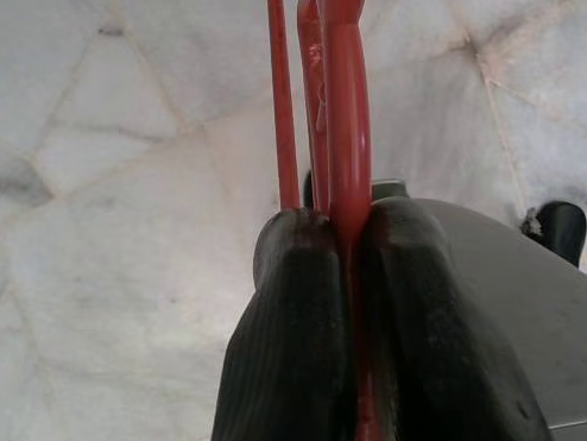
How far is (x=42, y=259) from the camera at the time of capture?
66.6 cm

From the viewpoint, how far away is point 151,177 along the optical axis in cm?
64.1

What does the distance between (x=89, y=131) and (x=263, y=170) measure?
234 mm

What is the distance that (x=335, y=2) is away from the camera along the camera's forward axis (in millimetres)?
80

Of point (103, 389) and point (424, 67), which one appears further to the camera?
point (103, 389)

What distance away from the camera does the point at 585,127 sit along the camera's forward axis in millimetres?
603

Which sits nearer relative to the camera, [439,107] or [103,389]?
[439,107]

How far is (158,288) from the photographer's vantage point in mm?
661

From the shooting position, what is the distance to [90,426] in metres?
0.693

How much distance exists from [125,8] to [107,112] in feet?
0.439

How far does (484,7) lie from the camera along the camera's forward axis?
58.5 centimetres

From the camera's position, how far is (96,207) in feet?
2.136

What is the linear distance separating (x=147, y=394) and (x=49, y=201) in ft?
0.963

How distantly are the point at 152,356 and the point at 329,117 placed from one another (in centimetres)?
65.4

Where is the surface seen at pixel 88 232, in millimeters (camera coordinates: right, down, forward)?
(-274, 15, 657)

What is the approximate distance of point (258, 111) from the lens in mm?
615

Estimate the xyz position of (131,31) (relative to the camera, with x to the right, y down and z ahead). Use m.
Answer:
(-0.208, -0.242, 0.613)

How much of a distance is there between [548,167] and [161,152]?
0.506 m

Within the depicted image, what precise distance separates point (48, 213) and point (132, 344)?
209 millimetres

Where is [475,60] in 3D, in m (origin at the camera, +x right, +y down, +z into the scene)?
(0.232, -0.204, 0.594)

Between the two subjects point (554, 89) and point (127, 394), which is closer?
point (554, 89)
